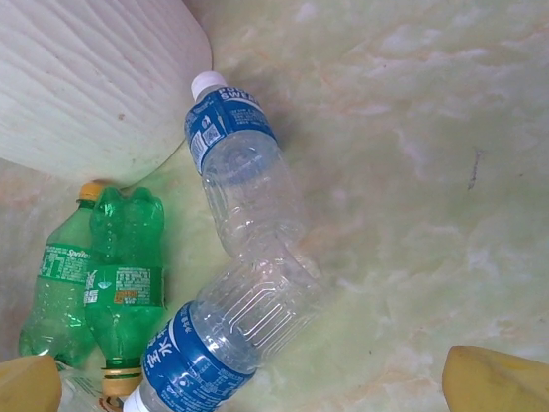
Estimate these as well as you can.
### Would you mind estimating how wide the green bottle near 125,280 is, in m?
0.057

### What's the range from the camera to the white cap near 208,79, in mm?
318

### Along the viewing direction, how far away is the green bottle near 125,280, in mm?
289

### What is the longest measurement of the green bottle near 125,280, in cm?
15.3

